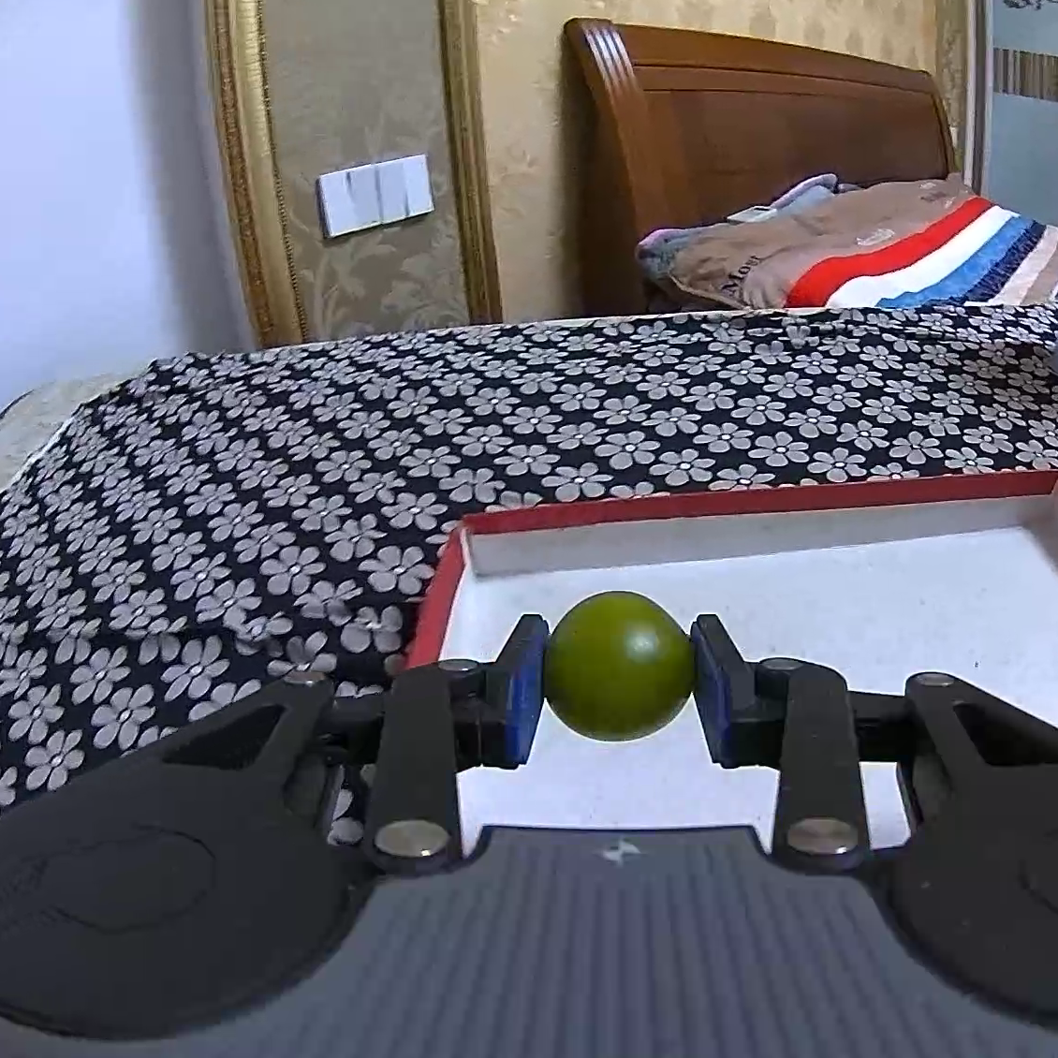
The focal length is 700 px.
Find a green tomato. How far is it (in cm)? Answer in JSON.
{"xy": [617, 670], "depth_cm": 13.2}
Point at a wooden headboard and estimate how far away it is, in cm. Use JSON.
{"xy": [706, 125], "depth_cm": 130.4}
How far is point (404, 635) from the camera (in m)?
0.292
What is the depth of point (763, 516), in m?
0.325
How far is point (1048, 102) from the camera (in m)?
2.656
